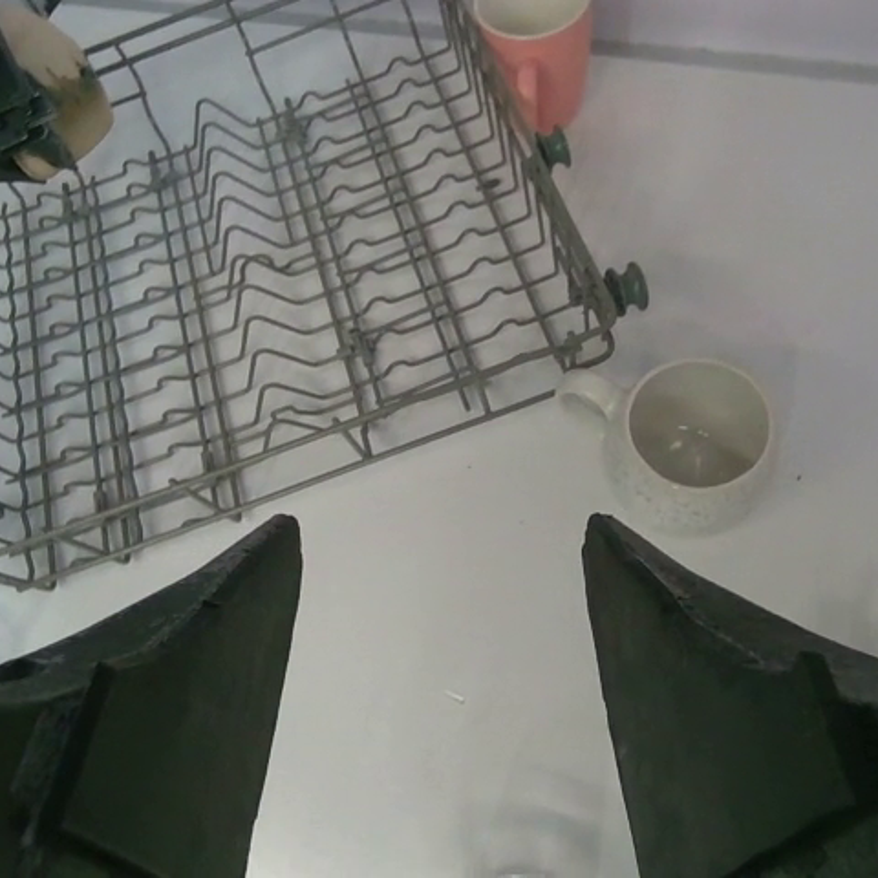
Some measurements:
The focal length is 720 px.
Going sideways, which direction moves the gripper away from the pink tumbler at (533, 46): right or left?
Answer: left
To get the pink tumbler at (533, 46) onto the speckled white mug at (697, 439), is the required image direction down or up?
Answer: down
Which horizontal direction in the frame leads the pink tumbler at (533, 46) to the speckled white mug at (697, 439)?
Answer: right
